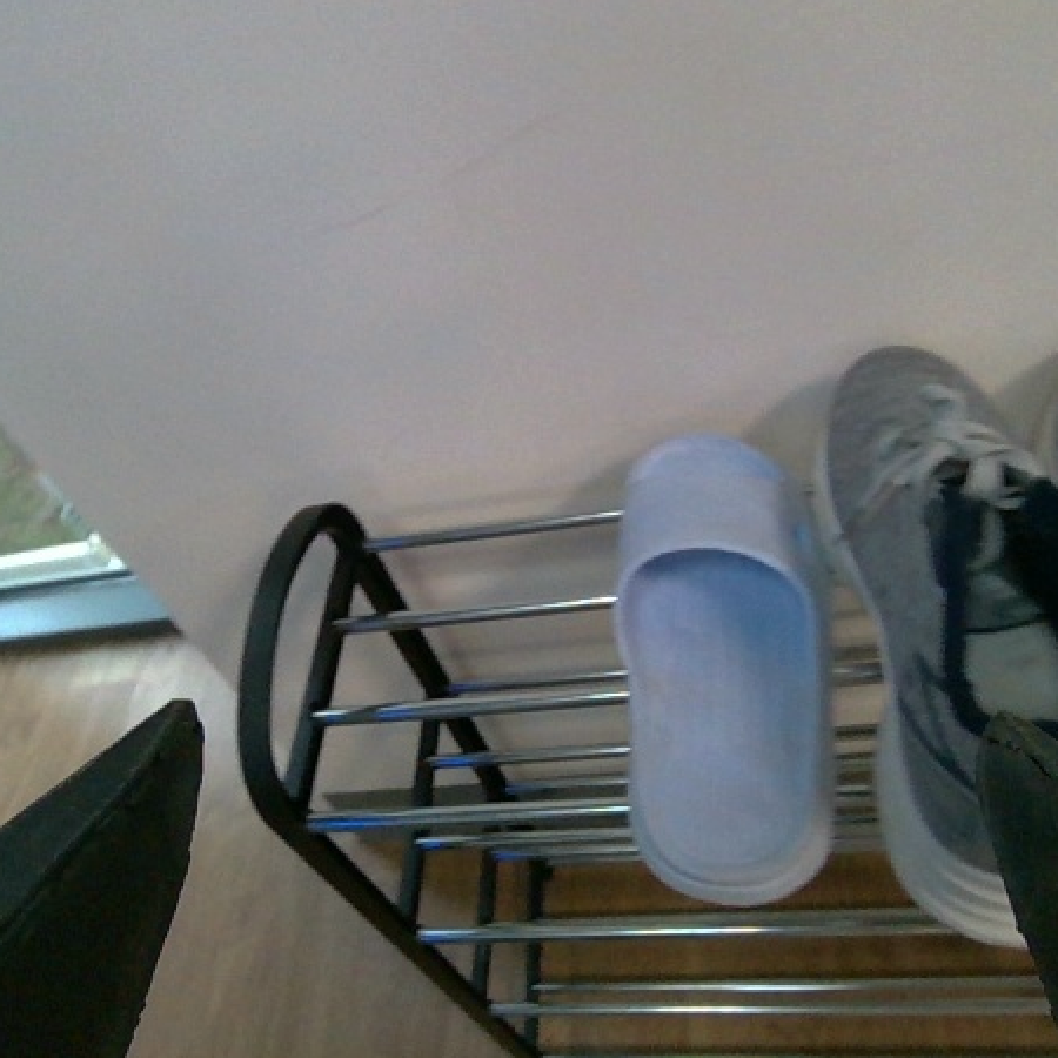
[request] Next: overall length of the shoe at pixel (720, 626). Tell me briefly.
[reply] Approximately 8.0 in.
[request] How far is the shoe at pixel (720, 626) from me, looking through this camera? Tell me briefly.
[reply] It's roughly 16.3 in from the lens.
[request] I'm about to grab the shoe at pixel (720, 626). How wide is it? Tell me briefly.
[reply] Around 3.3 in across.
